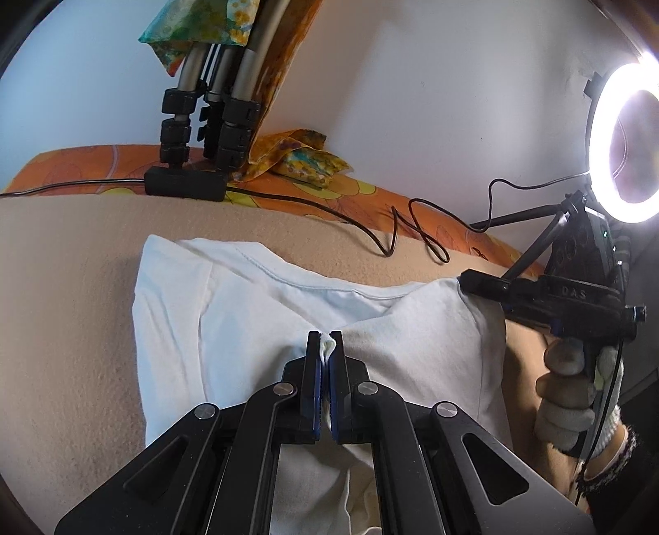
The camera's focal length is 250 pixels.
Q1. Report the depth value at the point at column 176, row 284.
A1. 10.6 cm

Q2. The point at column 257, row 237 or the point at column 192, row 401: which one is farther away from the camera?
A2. The point at column 257, row 237

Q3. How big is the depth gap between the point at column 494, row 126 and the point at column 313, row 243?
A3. 4.0 cm

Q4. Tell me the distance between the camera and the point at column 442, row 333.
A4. 15.7 cm

